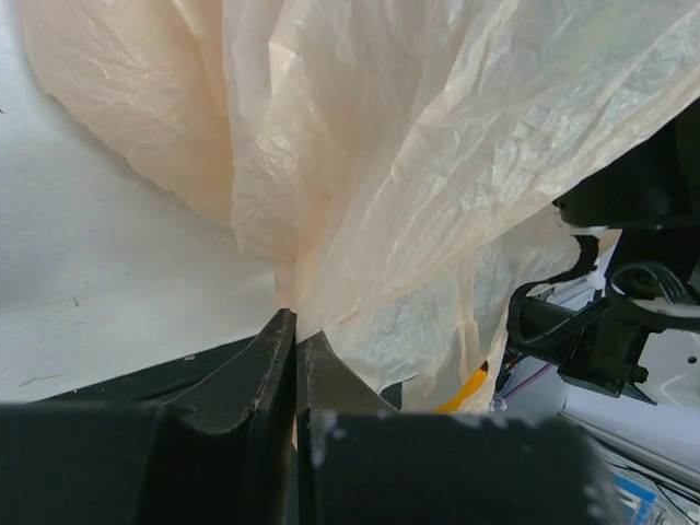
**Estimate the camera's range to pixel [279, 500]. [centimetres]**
10.1 centimetres

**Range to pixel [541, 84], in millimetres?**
158 millimetres

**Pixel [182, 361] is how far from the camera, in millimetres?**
245 millimetres

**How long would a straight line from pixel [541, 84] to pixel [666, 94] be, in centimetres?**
4.1 centimetres

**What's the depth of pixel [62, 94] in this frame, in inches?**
6.8 inches

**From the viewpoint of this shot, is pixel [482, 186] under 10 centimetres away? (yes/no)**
No

